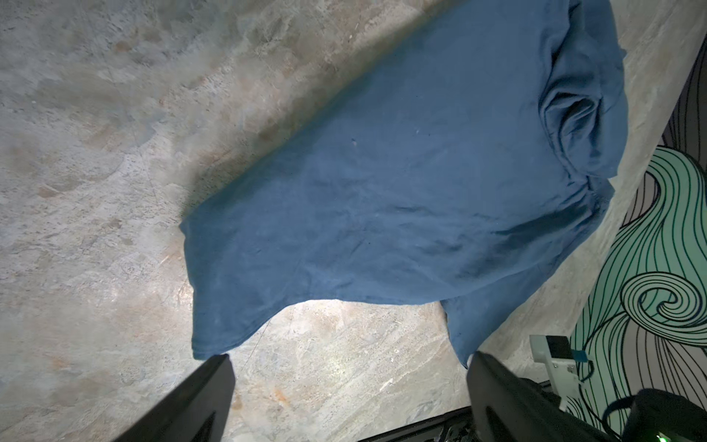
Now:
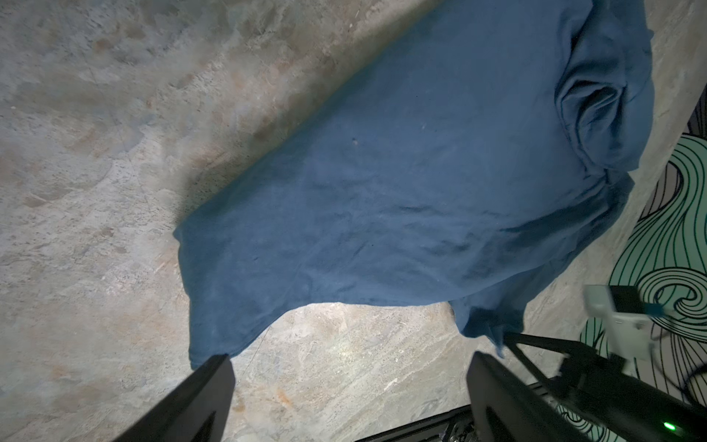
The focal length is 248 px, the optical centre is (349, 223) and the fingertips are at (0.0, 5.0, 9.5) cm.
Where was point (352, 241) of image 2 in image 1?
[350, 238]
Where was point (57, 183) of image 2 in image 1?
[71, 175]
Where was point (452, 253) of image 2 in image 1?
[444, 253]
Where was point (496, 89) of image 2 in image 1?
[484, 98]
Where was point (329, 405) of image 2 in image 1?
[325, 405]
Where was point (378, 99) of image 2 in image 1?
[375, 104]
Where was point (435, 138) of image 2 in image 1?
[428, 142]
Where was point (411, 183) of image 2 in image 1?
[406, 184]
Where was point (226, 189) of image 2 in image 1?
[231, 184]
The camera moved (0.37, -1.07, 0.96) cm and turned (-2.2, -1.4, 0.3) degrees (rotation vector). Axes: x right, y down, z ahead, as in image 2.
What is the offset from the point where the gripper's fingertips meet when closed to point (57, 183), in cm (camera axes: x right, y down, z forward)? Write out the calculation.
Same point in image 1: (71, 175)
Lens distortion: small
Without the rotation = (71, 175) rotated by (2.2, 1.4, -0.3) degrees = (82, 168)
Disparity in x = 82 − 57 = 25 px
Pixels from centre = 82 − 349 = -267 px
Depth = (focal length × move right − pixels from centre × move ahead) ÷ disparity = (248 × 0.37 − (-267) × 0.96) ÷ 25 = (91.76 − (-256.32)) ÷ 25 = 348.08 ÷ 25 = 13.9 cm
Right of the camera = (x − centre x) × depth ÷ focal length = (57 − 349) × 13.9 ÷ 248 = -16.4 cm
Down from the camera = (y − centre y) × depth ÷ focal length = (183 − 223) × 13.9 ÷ 248 = -2.2 cm
Offset = (right, down, depth) − fingertips = (-16.4, -2.2, 13.9) − (0.0, 5.0, 9.5) = (-16.4, -7.2, 4.4) cm
Would closing now pinch that exact spot? no
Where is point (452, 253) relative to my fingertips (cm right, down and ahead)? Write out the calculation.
Same point in image 1: (444, 253)
Lens distortion: small
Without the rotation = (444, 253) rotated by (2.2, 1.4, -0.3) degrees = (451, 243)
Disparity in y = 243 − 253 = -10 px
Pixels from centre = 243 − 223 = 20 px
Depth = (focal length × move down − pixels from centre × move ahead) ÷ disparity = (248 × (-1.07) − 20 × 0.96) ÷ (-10) = (-265.36 − 19.2) ÷ (-10) = -284.56 ÷ (-10) = 28.5 cm
Right of the camera ≈ 11.8 cm
Down from the camera ≈ 3.2 cm
Offset = (right, down, depth) − fingertips = (11.8, 3.2, 28.5) − (0.0, 5.0, 9.5) = (11.8, -1.8, 19.0) cm
Would closing now pinch that exact spot? no
